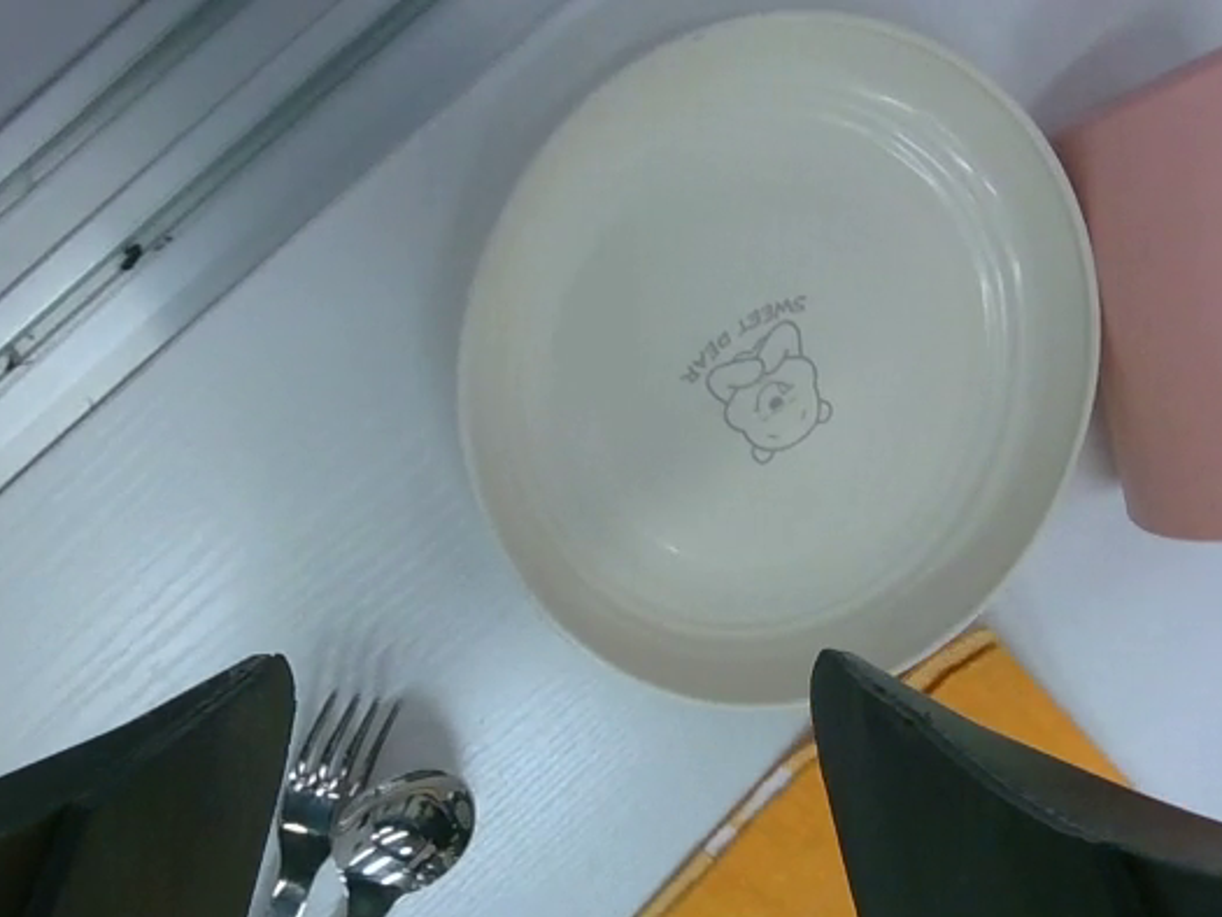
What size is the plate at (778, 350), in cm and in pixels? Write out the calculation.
Actual size ~ 21.0 cm
Edges: (621, 668), (932, 46)
Apparent size = sqrt((932 - 621)**2 + (668 - 46)**2) = 695 px
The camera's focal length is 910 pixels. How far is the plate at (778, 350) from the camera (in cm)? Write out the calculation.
Depth = focal length * actual size / apparent size = 910 * 21.0 / 695 = 27.5 cm
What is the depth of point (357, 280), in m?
0.256
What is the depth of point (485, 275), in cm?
26.1
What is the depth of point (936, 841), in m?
0.100
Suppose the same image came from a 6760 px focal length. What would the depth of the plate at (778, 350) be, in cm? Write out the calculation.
Depth = focal length * actual size / apparent size = 6760 * 21.0 / 695 = 204.3 cm
